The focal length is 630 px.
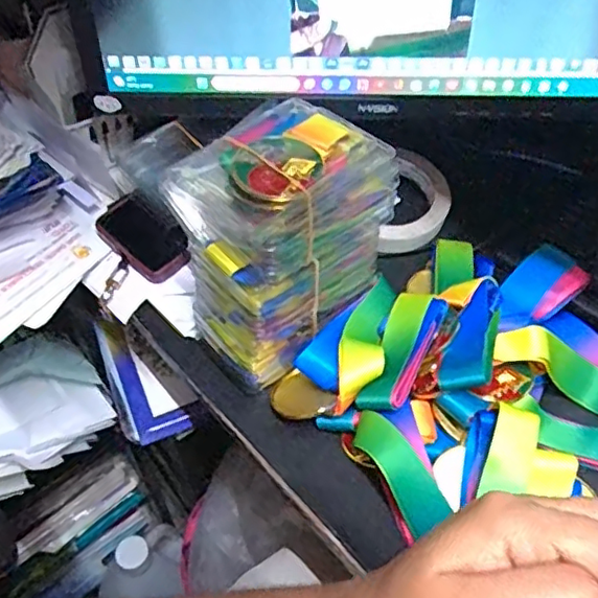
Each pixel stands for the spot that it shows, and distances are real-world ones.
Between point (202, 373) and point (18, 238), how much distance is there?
19.5 centimetres

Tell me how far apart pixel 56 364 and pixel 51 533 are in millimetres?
293

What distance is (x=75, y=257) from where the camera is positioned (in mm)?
491

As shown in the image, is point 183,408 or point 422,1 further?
point 183,408

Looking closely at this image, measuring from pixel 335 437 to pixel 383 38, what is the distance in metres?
0.28

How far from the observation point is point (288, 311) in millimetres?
373

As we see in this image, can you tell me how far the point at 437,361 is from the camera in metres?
0.39

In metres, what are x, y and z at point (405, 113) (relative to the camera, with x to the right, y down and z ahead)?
(0.080, -0.140, 0.474)

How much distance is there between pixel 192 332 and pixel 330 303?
0.349 ft

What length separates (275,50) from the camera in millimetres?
461

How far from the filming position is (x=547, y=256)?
44.6 centimetres

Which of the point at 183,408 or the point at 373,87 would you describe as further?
the point at 183,408

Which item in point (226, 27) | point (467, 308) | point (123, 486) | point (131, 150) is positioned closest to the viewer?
point (467, 308)

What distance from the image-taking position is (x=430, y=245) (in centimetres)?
50.2

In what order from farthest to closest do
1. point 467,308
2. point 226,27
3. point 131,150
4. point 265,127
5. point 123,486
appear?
1. point 123,486
2. point 131,150
3. point 226,27
4. point 467,308
5. point 265,127

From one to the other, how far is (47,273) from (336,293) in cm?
23.2

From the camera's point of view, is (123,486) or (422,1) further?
(123,486)

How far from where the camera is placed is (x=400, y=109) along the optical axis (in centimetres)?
47.3

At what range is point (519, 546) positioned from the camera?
195 mm

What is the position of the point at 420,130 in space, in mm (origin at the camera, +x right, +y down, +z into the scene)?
(93, -129, 481)

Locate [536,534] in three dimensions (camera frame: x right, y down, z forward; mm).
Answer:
(74, 73, 195)

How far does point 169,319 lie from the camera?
44.9cm

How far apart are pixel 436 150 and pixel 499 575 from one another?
361mm
